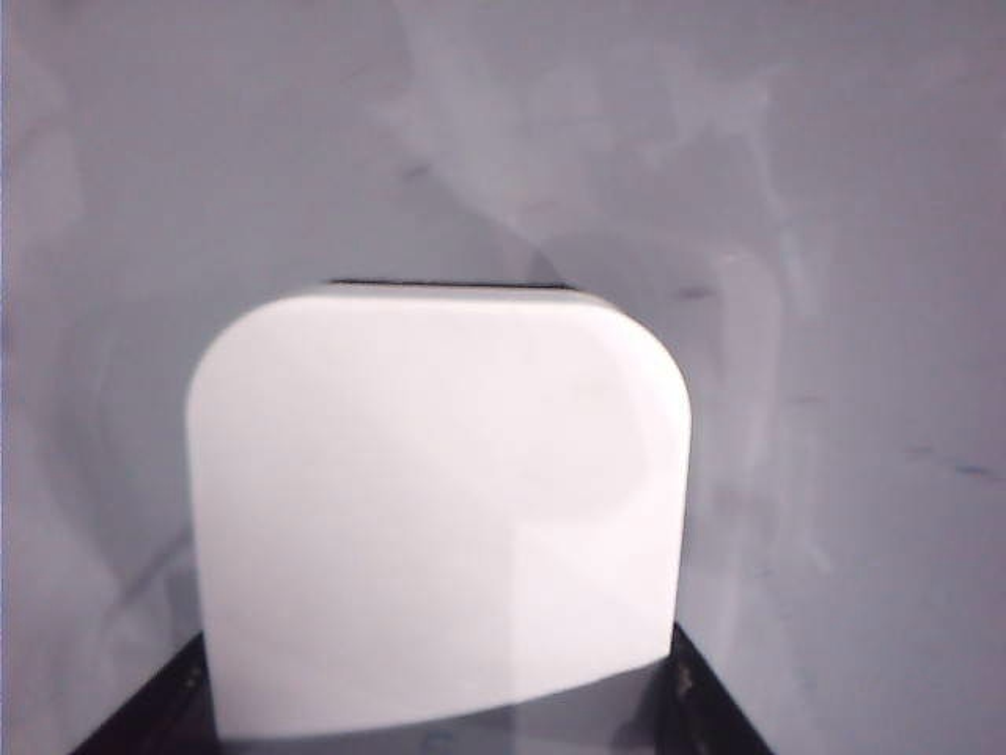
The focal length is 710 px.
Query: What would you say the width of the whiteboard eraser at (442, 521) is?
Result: 6.2 cm
